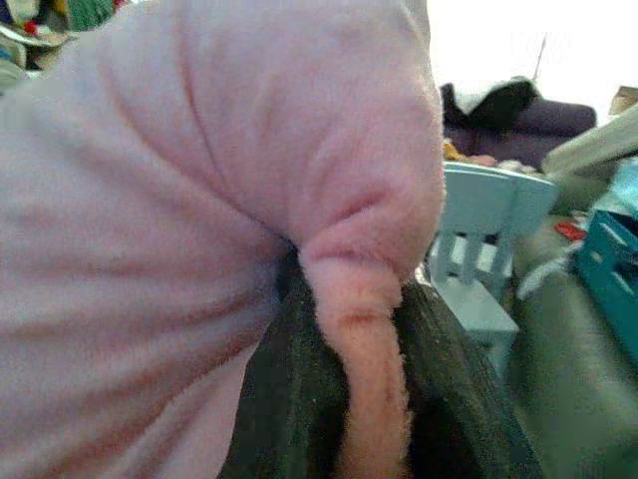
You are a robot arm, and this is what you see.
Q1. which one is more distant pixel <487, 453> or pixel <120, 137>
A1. pixel <120, 137>

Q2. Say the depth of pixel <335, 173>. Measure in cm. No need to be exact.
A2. 7

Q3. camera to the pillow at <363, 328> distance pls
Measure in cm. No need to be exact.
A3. 6

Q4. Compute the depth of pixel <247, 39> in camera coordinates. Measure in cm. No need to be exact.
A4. 8

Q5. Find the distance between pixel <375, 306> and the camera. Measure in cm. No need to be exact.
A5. 6

